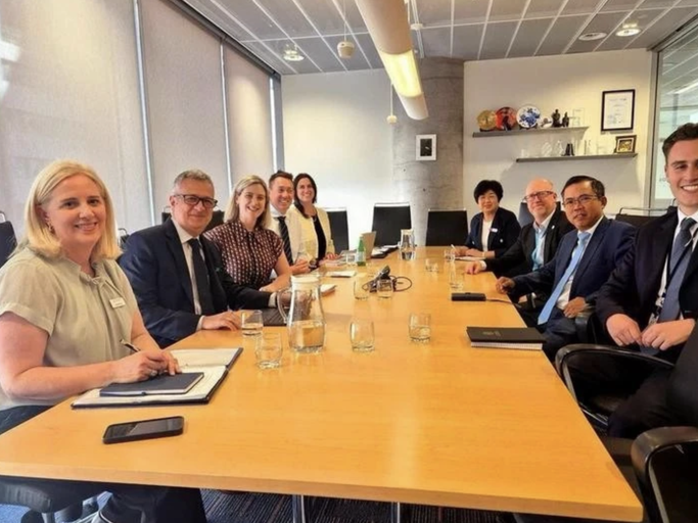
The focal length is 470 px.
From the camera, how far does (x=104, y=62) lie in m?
3.47

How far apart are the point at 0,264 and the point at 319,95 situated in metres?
5.69

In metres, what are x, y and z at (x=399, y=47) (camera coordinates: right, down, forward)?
(0.26, -1.10, 2.41)

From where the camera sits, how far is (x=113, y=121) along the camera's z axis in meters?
3.59

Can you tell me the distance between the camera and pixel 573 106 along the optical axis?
5.94 meters

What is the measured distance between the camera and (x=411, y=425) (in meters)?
0.91

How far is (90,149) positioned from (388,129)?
411 cm

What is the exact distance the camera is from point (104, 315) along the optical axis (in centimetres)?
138

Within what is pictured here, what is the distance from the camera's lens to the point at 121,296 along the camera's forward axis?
1460mm

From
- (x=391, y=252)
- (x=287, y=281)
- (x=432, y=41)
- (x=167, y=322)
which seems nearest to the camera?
(x=167, y=322)

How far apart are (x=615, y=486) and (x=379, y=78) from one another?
21.2 ft

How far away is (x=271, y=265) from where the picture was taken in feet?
8.84

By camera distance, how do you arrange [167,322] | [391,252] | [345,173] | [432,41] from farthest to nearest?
[345,173] > [432,41] > [391,252] > [167,322]

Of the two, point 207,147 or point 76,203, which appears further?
point 207,147

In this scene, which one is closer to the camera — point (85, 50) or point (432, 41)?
point (85, 50)

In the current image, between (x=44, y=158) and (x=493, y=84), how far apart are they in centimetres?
519

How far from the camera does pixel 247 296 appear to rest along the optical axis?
217 centimetres

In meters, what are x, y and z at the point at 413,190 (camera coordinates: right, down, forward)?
(0.85, -0.94, 6.22)

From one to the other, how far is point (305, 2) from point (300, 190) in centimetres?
170

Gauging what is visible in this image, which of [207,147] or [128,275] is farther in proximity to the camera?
[207,147]

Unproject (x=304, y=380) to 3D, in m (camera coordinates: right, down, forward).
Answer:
(-0.11, 0.29, 1.17)

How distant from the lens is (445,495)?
2.29 ft

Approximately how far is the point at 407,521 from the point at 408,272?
1541mm
